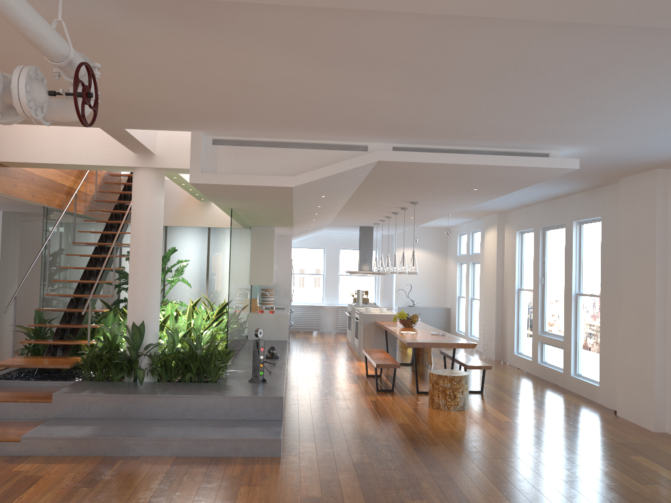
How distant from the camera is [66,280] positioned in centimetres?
720

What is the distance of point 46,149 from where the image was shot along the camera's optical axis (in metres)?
5.94

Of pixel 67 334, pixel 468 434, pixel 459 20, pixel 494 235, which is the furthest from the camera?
pixel 494 235

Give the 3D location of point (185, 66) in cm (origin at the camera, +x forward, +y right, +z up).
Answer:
(334, -86, 106)

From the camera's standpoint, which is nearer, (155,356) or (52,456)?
(52,456)

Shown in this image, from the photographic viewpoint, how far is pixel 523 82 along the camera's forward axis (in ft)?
11.3

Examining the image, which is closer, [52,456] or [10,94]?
[10,94]

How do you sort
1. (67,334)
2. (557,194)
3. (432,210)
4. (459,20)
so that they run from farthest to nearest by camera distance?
(432,210) → (557,194) → (67,334) → (459,20)

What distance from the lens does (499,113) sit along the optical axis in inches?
163

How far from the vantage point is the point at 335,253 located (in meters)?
15.0

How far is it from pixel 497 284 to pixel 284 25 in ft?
28.6

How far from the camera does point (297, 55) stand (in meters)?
3.13

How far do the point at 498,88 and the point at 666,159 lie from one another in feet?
9.56

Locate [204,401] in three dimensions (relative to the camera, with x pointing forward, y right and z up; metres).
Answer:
(5.37, -1.21, -1.38)

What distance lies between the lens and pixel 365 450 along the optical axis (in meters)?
5.07

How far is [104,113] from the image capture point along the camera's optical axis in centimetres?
443

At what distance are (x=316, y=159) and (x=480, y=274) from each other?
763 centimetres

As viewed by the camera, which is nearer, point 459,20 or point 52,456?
point 459,20

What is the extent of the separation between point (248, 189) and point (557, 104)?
8.76ft

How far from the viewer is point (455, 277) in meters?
13.9

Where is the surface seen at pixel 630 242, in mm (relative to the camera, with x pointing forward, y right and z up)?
(6443, 3273, 105)

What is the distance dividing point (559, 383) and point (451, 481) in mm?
4590

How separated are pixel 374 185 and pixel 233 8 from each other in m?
4.00
